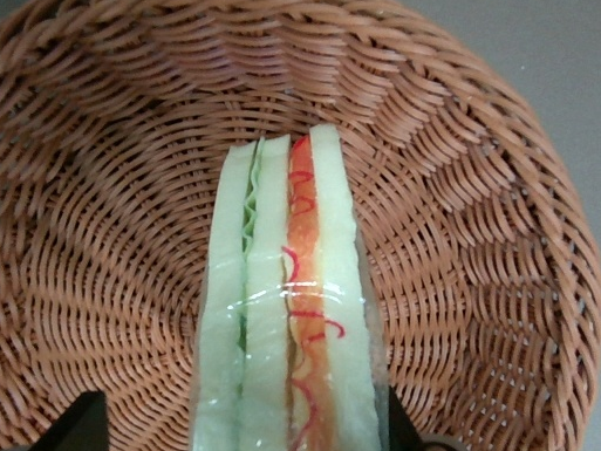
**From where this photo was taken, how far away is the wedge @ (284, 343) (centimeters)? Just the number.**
12.9

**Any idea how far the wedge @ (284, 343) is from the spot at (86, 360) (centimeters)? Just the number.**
14.2

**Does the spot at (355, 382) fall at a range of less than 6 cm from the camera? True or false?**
false

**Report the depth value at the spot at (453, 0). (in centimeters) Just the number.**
20.4

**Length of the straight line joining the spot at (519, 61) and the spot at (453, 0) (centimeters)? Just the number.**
4.1

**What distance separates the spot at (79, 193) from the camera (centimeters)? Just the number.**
20.7

